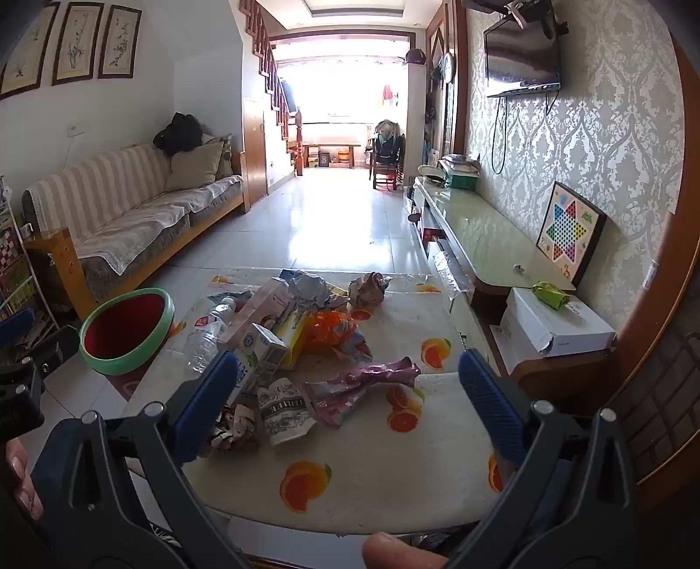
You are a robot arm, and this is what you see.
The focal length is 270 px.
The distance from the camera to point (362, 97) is 3.58 meters.
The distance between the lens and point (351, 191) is 3.08 meters.
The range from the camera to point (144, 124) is 1.57 meters.
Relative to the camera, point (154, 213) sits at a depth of 1.25 meters.
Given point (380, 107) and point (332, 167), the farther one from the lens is point (332, 167).
